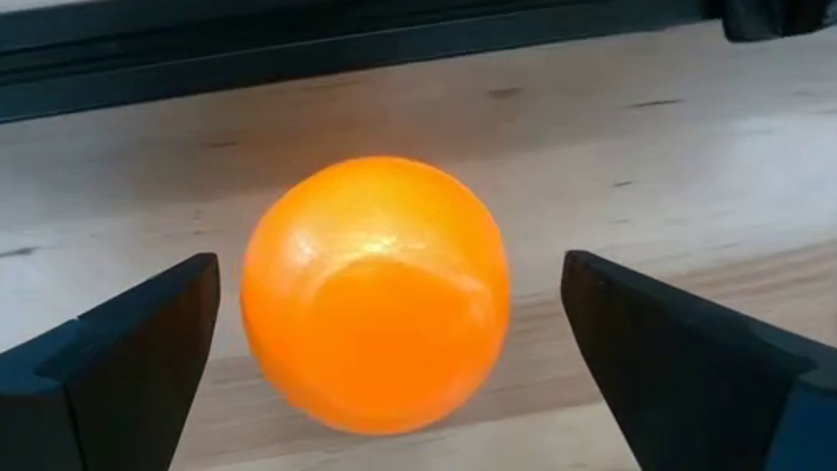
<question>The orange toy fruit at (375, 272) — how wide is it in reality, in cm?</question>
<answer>4.5 cm</answer>
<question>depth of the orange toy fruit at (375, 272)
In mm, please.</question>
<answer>80 mm</answer>
